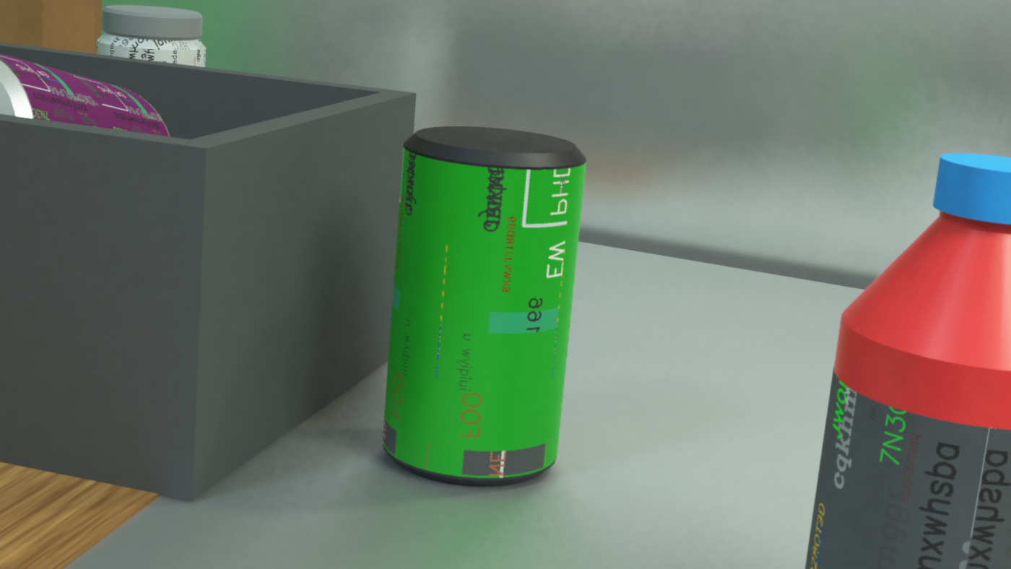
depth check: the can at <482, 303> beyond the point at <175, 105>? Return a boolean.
False
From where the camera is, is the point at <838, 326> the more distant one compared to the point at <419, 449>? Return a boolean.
True
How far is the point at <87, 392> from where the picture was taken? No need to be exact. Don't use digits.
Fifty-two centimetres
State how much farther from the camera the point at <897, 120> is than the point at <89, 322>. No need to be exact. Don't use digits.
Forty centimetres
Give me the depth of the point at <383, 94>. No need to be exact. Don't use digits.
Sixty-six centimetres
